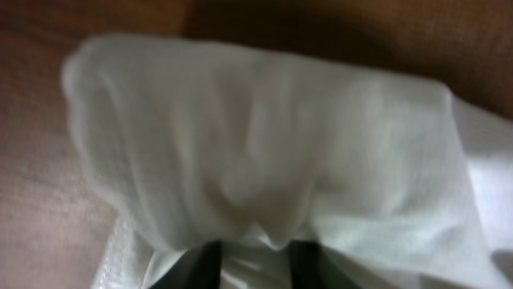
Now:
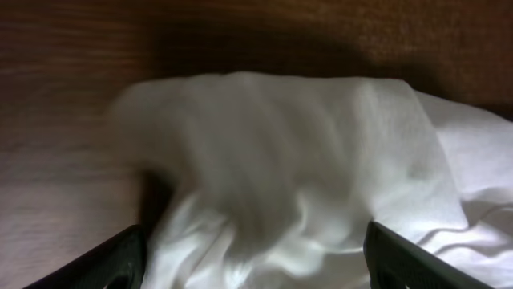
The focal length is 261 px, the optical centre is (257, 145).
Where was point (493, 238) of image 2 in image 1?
out of view
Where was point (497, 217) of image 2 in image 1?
out of view
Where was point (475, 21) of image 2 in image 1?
out of view
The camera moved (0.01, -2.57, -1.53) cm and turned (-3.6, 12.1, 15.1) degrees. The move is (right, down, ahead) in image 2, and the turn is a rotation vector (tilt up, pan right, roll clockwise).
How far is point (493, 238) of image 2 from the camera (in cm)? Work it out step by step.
Same point in image 1: out of view, so can't triangulate
Depth ≈ 11.6 cm
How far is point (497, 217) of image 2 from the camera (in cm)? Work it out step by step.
Same point in image 1: out of view, so can't triangulate
Depth ≈ 11.5 cm
